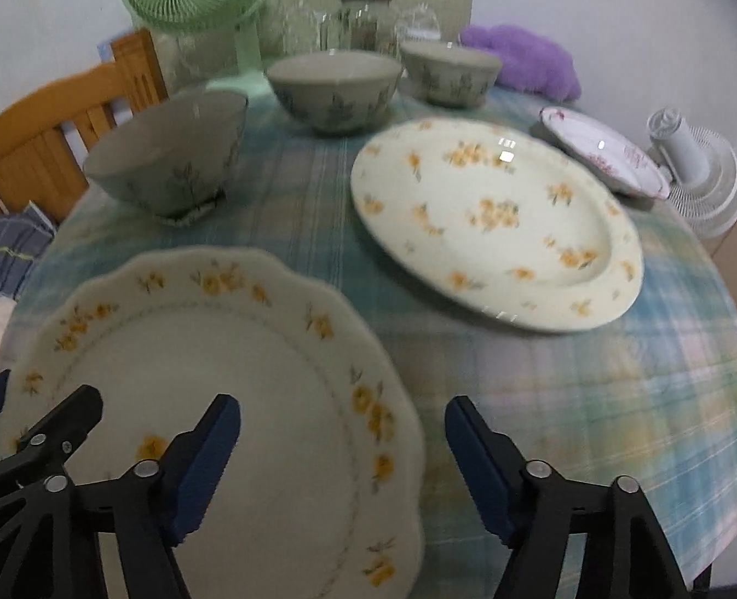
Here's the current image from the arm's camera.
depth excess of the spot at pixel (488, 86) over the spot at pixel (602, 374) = 15.4 centimetres
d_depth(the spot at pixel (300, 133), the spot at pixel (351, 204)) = 6.7 centimetres
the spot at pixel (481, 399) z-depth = 14.9 centimetres
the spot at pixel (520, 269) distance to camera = 18.8 centimetres
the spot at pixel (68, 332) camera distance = 12.7 centimetres
